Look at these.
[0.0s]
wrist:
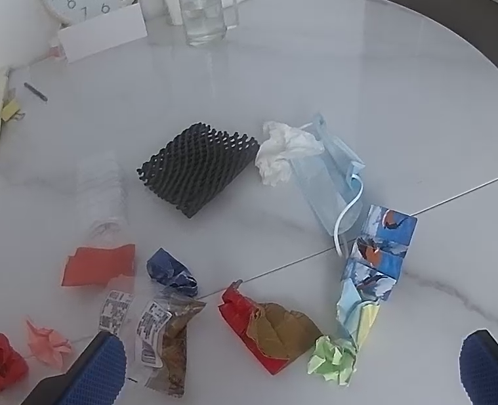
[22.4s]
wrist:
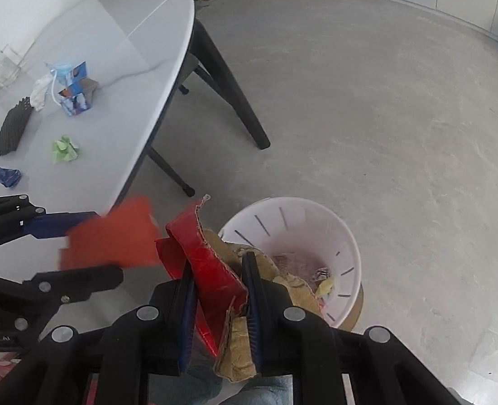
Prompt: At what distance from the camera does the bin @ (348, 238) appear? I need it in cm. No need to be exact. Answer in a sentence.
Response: The camera sees the bin @ (348, 238) at a depth of 42 centimetres.

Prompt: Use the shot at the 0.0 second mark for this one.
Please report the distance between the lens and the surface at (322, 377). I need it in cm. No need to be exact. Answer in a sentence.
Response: Seen from the camera, the surface at (322, 377) lies at a depth of 32 centimetres.

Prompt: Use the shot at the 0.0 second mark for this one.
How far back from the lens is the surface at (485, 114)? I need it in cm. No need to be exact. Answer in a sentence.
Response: The surface at (485, 114) lies at roughly 53 centimetres from the camera.

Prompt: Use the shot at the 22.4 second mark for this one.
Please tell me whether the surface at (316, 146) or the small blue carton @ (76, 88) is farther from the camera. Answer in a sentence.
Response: Of the surface at (316, 146) and the small blue carton @ (76, 88), the more distant from the viewpoint is the surface at (316, 146).

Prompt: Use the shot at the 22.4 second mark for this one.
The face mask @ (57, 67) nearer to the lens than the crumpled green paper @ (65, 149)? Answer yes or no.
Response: No

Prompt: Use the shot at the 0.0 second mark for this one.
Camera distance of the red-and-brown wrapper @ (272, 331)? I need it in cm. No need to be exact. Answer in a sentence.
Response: The depth at the red-and-brown wrapper @ (272, 331) is 33 centimetres.

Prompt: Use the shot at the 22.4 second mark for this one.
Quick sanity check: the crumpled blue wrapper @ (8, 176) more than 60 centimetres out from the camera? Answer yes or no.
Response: No

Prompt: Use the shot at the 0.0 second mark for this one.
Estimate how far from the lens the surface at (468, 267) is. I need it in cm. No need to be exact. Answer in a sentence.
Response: From where the picture was taken, the surface at (468, 267) is about 37 centimetres away.

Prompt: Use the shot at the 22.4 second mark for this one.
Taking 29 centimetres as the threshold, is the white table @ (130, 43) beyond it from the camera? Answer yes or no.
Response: Yes

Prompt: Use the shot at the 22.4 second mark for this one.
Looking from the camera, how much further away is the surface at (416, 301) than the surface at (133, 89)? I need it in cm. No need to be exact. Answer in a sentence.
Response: From the viewpoint, the surface at (416, 301) is farther than the surface at (133, 89) by approximately 43 centimetres.

